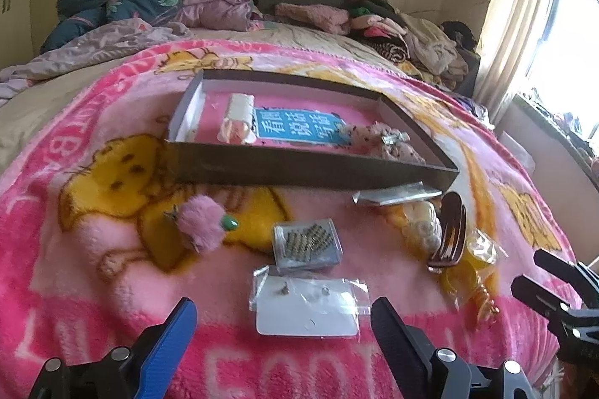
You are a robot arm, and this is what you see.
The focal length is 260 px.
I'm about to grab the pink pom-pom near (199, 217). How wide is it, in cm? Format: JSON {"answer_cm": 3.0}
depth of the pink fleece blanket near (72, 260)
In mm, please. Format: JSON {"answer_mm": 145}
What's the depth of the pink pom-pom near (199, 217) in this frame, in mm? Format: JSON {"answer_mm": 154}
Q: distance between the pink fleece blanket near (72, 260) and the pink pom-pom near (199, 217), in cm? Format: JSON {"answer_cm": 10.7}
